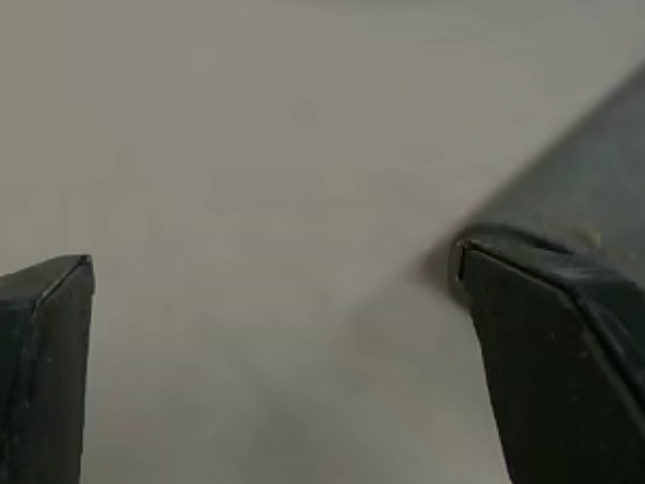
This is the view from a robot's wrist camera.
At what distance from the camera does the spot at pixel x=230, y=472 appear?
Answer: ~0.152 m
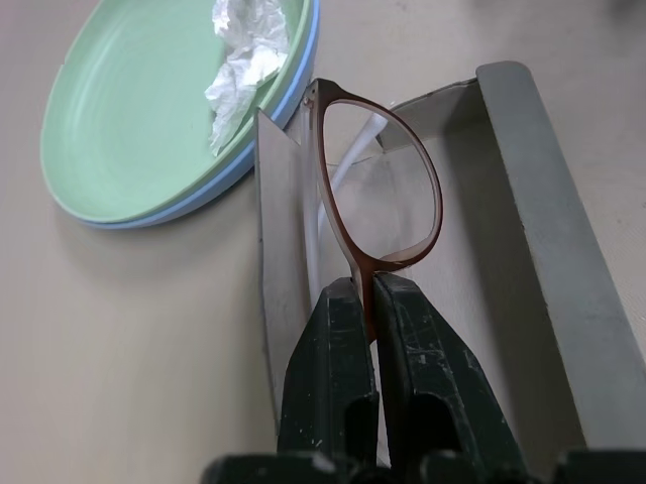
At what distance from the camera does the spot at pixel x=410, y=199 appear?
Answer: ~0.149 m
